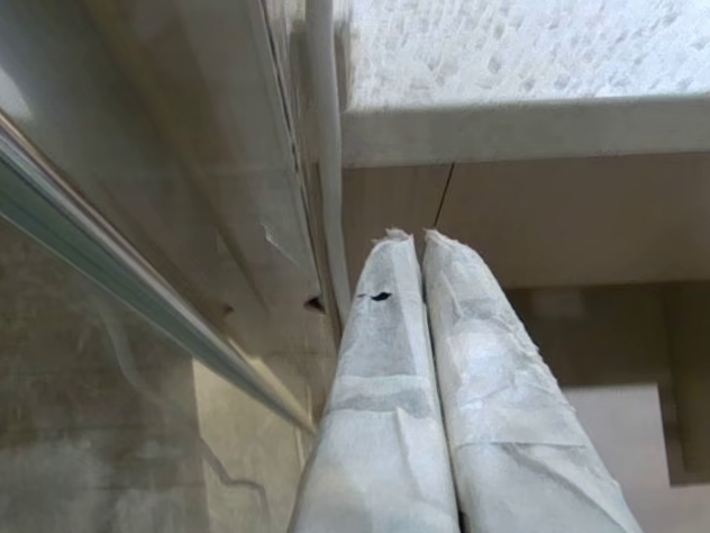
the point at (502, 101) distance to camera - 210mm.
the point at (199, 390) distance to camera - 988mm.
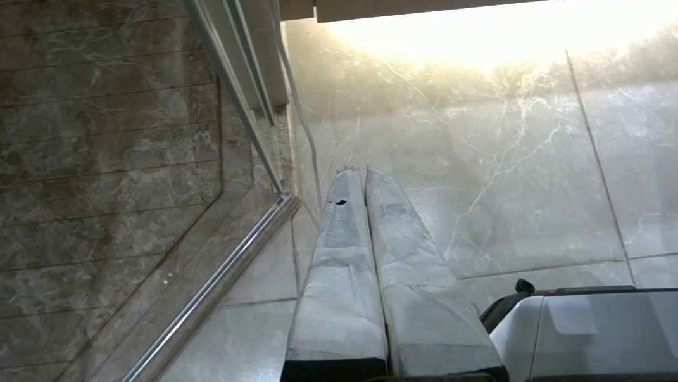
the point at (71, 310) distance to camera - 645mm.
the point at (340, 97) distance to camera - 798mm.
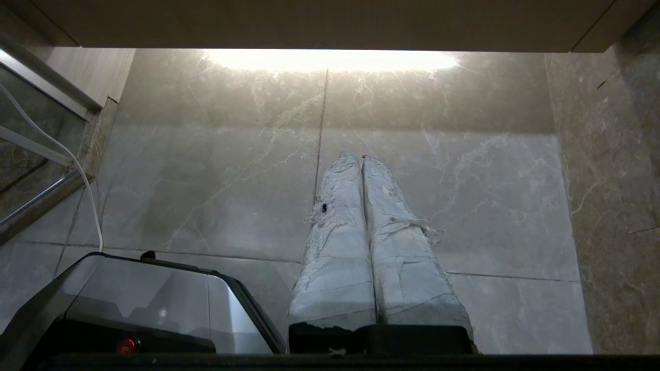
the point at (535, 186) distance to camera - 746mm.
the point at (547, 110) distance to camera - 808mm.
